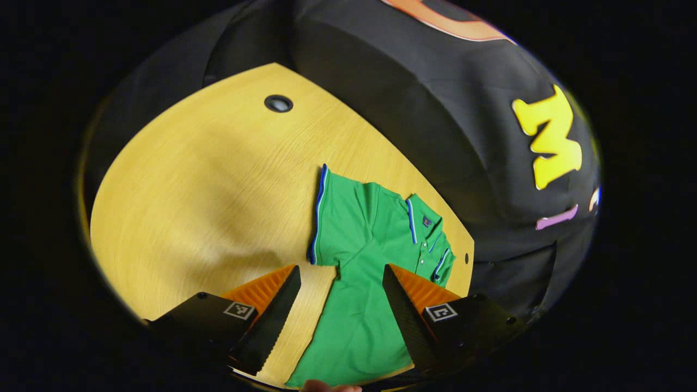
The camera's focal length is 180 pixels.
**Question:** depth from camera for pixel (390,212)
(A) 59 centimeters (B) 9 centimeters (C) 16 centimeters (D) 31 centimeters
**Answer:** D

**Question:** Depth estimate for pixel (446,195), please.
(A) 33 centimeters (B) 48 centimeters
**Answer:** B

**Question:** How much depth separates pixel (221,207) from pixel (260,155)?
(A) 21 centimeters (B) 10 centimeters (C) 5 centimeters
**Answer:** C

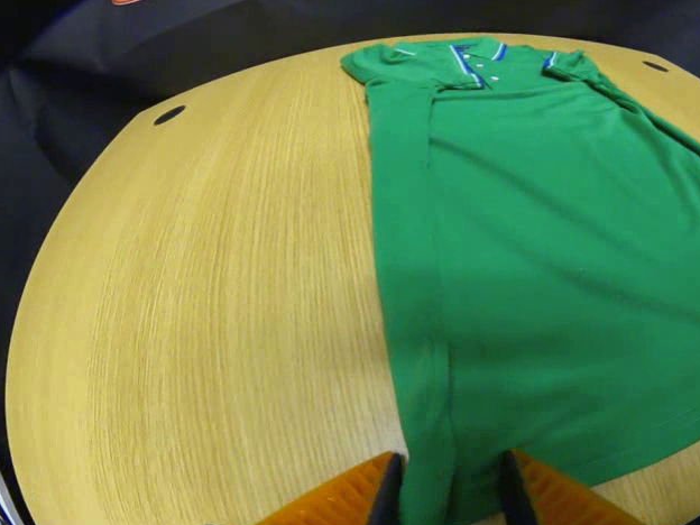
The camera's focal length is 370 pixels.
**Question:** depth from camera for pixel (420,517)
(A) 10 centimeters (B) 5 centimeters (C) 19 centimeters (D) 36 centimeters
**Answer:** A

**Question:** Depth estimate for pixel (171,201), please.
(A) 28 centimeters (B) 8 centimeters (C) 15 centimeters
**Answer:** A

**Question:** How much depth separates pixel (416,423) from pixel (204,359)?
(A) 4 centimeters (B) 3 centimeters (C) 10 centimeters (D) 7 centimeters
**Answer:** A

